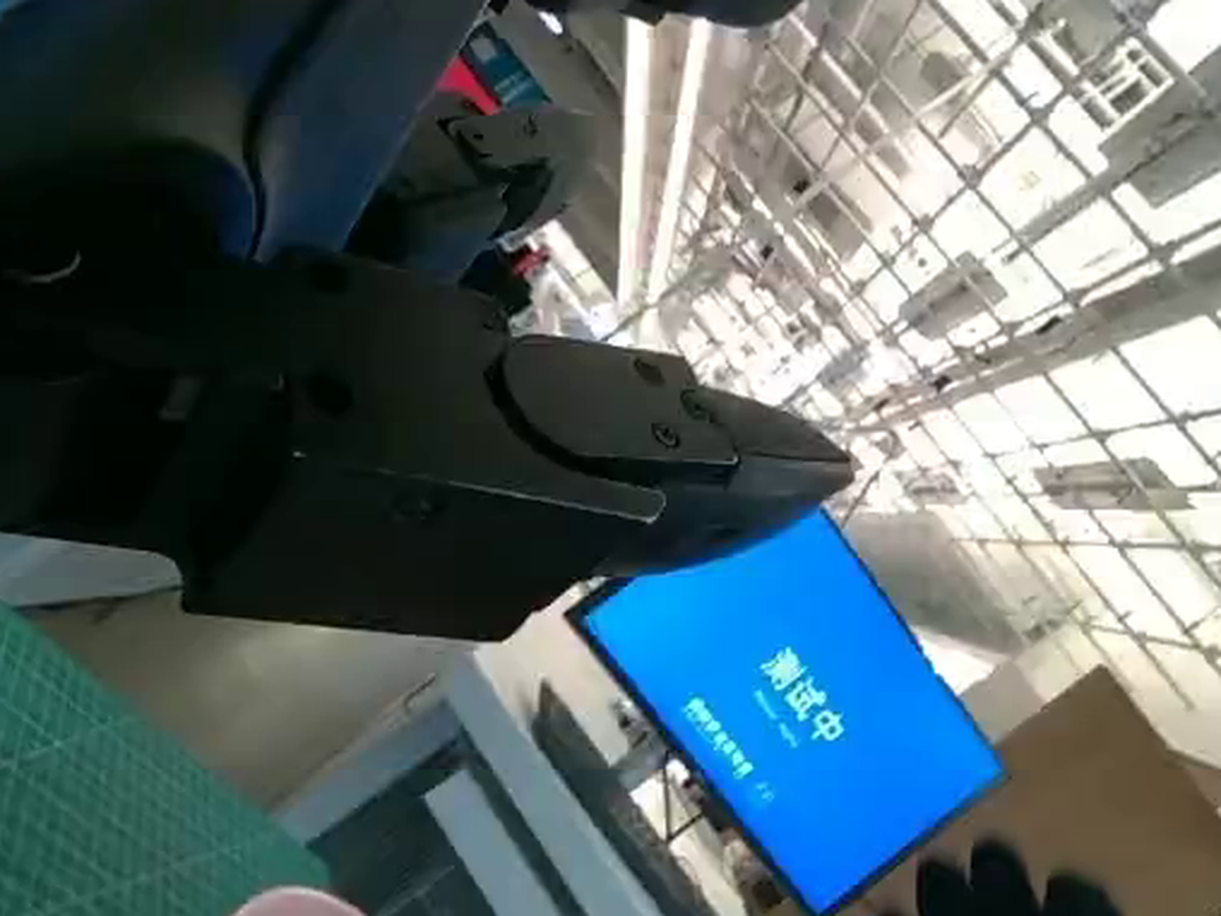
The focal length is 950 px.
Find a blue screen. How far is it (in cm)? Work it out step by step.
Position in the image: (799, 724)
Edges: (691, 771), (895, 610)
Apparent span = sqrt((895 - 691)^2 + (771 - 610)^2) = 260 px
Physical span ≈ 33.5 cm
Distance from the camera = focal length * physical span / apparent span = 950 * 33.5 / 260 = 122.4 cm
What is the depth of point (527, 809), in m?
1.011
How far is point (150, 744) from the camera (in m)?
0.459
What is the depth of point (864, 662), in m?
1.203
